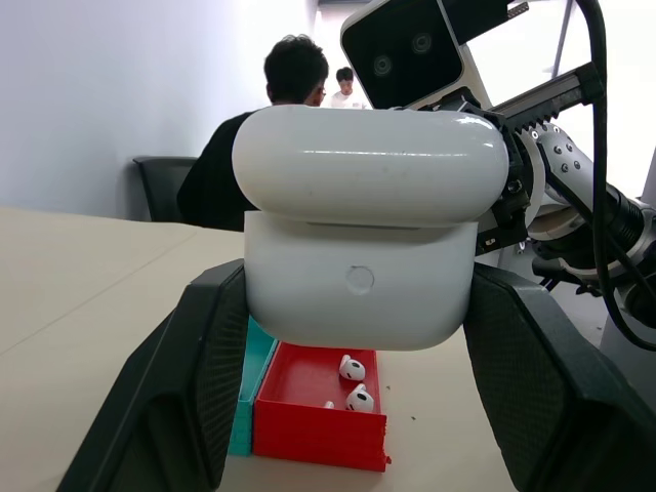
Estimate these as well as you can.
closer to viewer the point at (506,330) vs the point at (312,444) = point at (506,330)
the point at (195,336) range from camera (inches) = 2.6
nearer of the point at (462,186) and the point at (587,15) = point at (462,186)
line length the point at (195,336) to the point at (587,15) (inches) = 6.1
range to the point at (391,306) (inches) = 3.3
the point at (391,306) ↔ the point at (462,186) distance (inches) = 1.1
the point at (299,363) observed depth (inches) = 12.4
